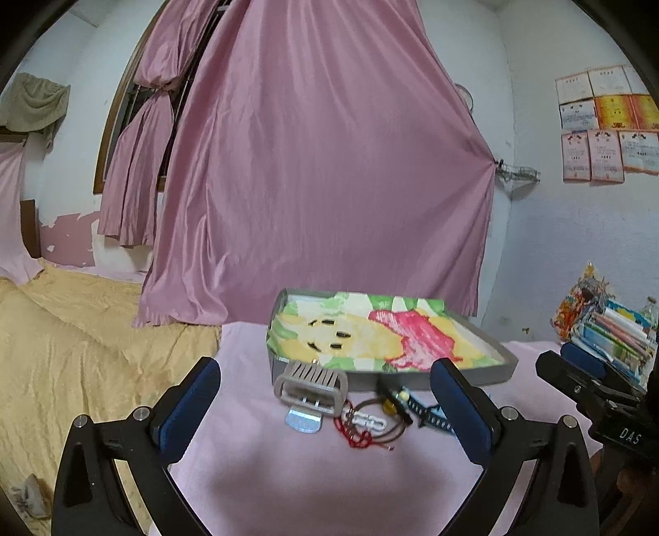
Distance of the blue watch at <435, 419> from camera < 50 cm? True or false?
True
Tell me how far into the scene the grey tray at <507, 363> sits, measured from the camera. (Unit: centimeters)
Roughly 27.6 cm
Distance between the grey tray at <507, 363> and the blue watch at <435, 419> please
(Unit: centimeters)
Roughly 16.4 cm
